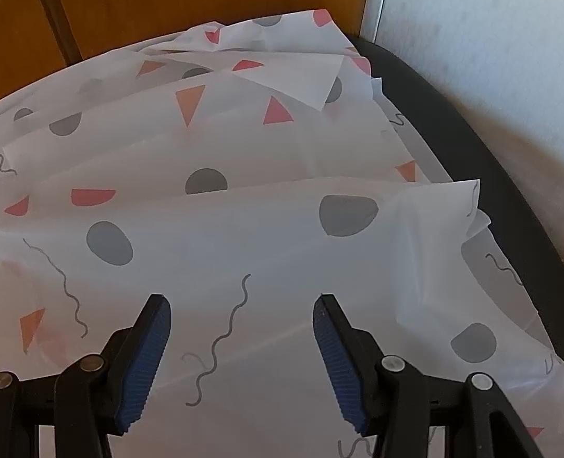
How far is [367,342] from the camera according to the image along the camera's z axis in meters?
0.091

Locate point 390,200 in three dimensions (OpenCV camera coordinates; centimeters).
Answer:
(5.6, -1.4, 15.7)

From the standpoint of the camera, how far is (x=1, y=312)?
16.2 centimetres

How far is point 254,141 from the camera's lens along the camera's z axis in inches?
9.37

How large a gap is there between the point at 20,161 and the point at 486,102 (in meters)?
0.454

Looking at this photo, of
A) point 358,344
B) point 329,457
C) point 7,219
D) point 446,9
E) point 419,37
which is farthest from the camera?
point 419,37

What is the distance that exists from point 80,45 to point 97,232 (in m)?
0.237

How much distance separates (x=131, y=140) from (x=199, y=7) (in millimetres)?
185

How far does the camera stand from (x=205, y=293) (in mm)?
178

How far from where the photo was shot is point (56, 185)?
0.204 metres

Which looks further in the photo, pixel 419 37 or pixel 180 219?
pixel 419 37

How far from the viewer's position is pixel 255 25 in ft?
0.797

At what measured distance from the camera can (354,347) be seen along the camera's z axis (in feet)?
0.290

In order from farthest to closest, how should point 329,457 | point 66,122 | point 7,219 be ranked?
1. point 66,122
2. point 7,219
3. point 329,457

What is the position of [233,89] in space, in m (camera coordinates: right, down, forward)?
(-0.037, -0.111, 0.237)

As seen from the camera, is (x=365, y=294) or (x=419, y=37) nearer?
(x=365, y=294)

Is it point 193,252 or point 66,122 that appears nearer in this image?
point 193,252

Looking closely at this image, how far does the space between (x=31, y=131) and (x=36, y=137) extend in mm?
63

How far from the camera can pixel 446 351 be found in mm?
164

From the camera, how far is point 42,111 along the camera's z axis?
0.244 metres

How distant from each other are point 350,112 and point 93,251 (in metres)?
0.230

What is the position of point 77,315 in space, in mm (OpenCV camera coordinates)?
(-129, 58, 170)

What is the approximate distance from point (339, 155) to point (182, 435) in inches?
8.70
